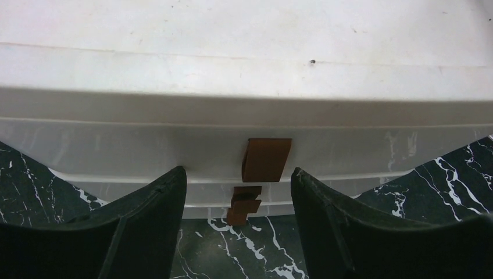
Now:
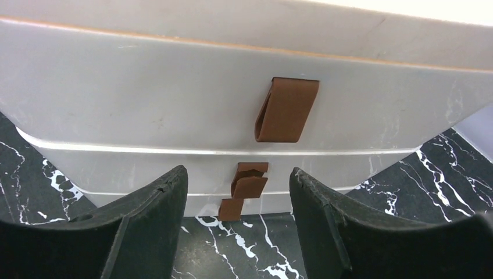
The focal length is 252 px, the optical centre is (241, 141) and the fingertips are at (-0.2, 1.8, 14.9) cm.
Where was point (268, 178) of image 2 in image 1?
[262, 200]
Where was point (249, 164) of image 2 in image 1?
[244, 188]
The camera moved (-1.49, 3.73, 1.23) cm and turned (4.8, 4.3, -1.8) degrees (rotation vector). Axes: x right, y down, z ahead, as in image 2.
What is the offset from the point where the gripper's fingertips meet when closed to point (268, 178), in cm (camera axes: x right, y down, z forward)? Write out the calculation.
Match in image 1: (262, 200)
Lens distortion: small
With the camera's turn undone = (262, 200) rotated by (-4.8, -4.3, 1.8) degrees = (241, 223)
Parallax in y = 223 - 178 = 45 px
Pixels from centre = 223 - 141 = 82 px
Depth = (focal length × move down - pixels from centre × move ahead) / parallax = (252 × 3.73 - 82 × 1.23) / 45 = (939.96 - 100.86) / 45 = 839.1 / 45 = 18.6 cm
Right of the camera = (x - centre x) × depth / focal length = (268 - 241) × 18.6 / 252 = 2.0 cm
Down from the camera = (y - centre y) × depth / focal length = (178 - 141) × 18.6 / 252 = 2.7 cm
Offset = (right, down, depth) - fingertips = (2.0, 2.7, 18.6) - (-0.2, 1.8, 14.9) = (2.2, 0.9, 3.7) cm
Between the fingers? no
